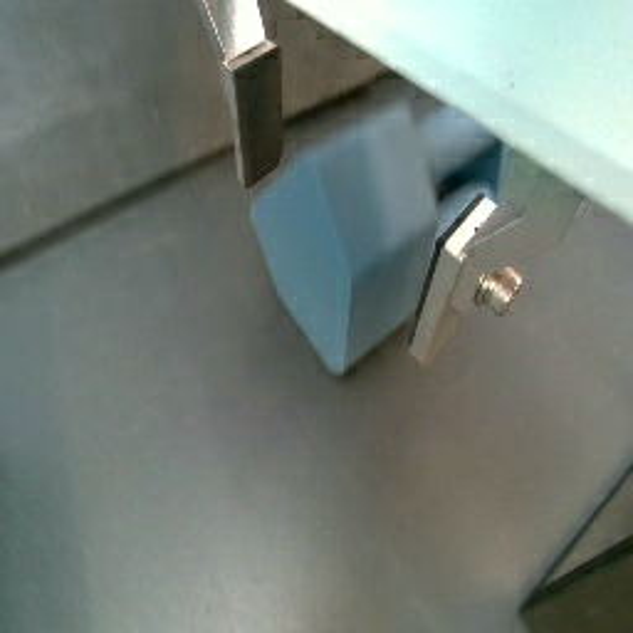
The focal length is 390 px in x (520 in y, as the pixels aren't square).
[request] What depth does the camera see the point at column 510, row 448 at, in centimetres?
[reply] approximately 14.0 cm
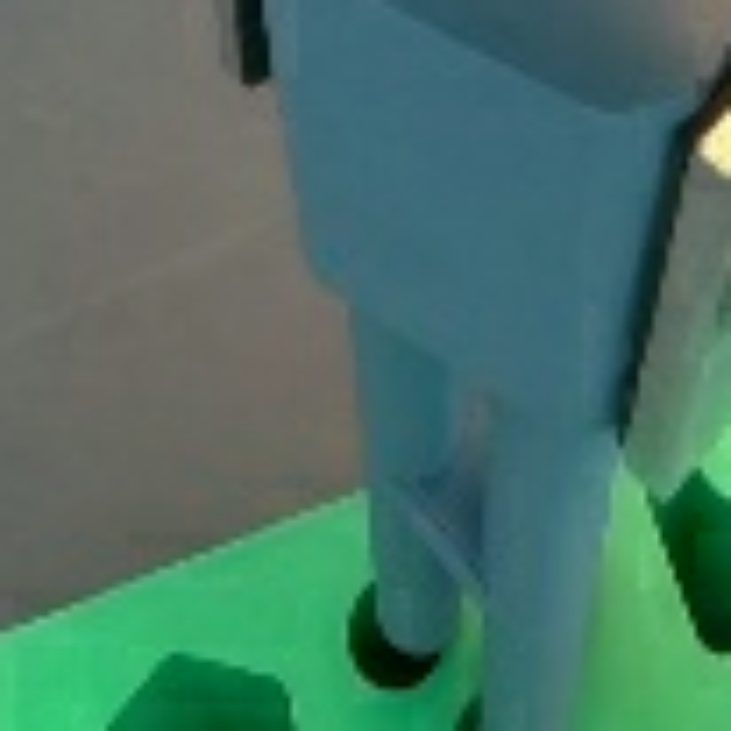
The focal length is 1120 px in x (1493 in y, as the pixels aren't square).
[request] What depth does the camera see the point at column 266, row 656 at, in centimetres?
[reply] approximately 24.8 cm
